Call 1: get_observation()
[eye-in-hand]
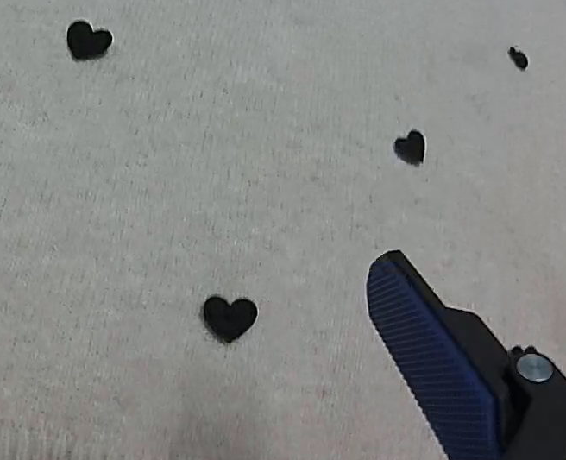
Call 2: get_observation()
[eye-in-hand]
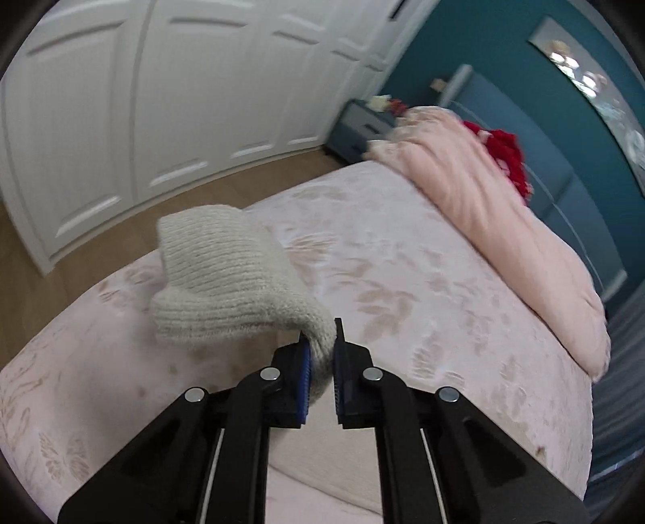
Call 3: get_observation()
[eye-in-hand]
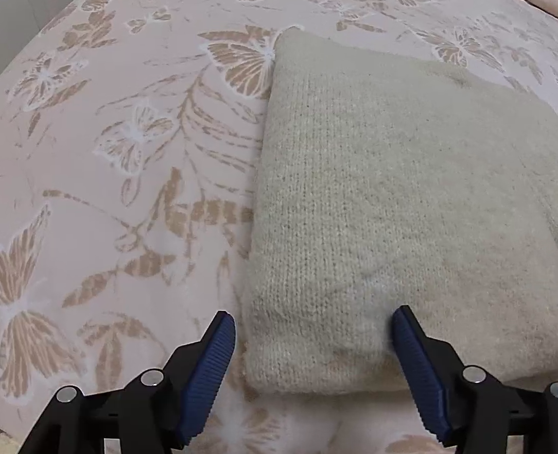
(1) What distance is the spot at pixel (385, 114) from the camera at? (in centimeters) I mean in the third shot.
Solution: 17.7
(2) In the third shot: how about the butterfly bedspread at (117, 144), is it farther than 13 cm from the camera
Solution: Yes.
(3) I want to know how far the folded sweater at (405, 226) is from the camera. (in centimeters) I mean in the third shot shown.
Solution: 13.8
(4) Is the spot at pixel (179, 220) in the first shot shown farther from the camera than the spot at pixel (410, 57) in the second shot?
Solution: No.
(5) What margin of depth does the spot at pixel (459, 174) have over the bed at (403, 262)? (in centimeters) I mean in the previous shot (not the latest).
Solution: 20.0
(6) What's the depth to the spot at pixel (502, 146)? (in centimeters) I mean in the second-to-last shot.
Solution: 74.6
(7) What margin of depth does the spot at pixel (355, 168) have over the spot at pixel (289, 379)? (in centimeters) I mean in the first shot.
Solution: 4.6
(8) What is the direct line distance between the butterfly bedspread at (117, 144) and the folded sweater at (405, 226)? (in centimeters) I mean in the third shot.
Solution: 21.4
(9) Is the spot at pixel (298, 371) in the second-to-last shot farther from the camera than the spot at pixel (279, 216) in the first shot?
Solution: No.
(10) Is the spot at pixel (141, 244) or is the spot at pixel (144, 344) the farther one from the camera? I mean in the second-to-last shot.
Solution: spot at pixel (141, 244)
